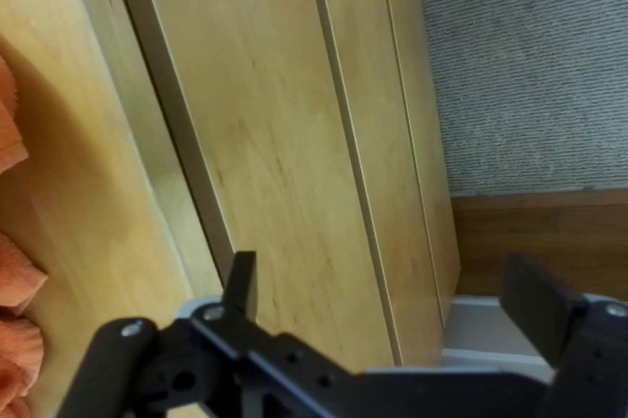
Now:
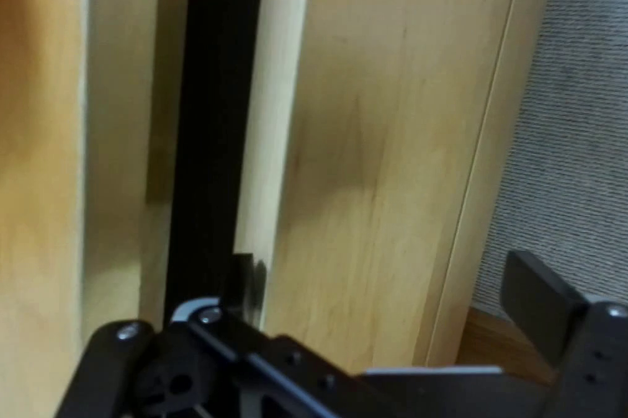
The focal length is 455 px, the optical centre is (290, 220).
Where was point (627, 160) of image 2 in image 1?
[528, 23]
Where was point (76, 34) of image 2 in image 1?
[133, 157]
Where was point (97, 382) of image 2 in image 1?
on the gripper
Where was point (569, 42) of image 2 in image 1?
out of view
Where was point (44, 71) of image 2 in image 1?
[117, 184]
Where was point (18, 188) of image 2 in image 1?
[124, 257]
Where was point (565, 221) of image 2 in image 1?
[498, 94]
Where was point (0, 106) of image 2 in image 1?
[90, 213]
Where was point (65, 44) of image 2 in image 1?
[128, 165]
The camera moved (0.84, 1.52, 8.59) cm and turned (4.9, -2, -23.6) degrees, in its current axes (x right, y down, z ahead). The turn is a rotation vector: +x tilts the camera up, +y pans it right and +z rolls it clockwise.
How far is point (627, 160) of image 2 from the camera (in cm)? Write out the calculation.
In image 1: (528, 23)
Lens distortion: small
Without the rotation = (528, 23) rotated by (-4.9, 2, 23.6) degrees = (594, 176)
Disparity in x = 594 − 627 = -33 px
Pixels from centre = 594 − 290 = 304 px
Depth = (focal length × move right − pixels from centre × move ahead) / disparity = (455 × 0.84 − 304 × 8.59) / (-33) = (382.2 − 2611.36) / (-33) = -2229.16 / (-33) = 67.6 cm
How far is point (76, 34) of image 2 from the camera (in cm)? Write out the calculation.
In image 1: (133, 157)
Lens distortion: small
Without the rotation = (133, 157) rotated by (-4.9, 2, 23.6) degrees = (182, 143)
Disparity in y = 143 − 34 = 109 px
Pixels from centre = 143 − 220 = -77 px
Depth = (focal length × move down − pixels from centre × move ahead) / disparity = (455 × 1.52 − (-77) × 8.59) / 109 = (691.6 − (-661.43)) / 109 = 1353.03 / 109 = 12.4 cm
